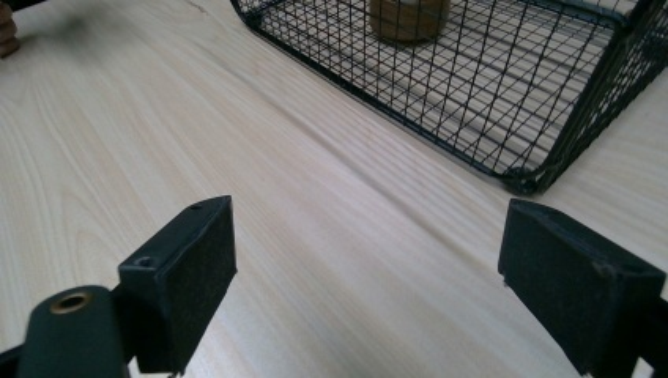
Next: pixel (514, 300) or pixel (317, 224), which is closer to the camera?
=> pixel (514, 300)
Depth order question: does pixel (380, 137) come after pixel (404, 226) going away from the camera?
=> yes
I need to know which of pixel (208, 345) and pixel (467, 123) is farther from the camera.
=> pixel (467, 123)
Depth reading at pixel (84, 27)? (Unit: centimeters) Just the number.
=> 38.2
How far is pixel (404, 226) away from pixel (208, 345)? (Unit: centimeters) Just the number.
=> 11.7
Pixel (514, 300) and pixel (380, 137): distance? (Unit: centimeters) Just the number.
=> 12.6
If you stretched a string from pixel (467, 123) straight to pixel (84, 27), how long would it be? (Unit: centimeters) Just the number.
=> 42.3
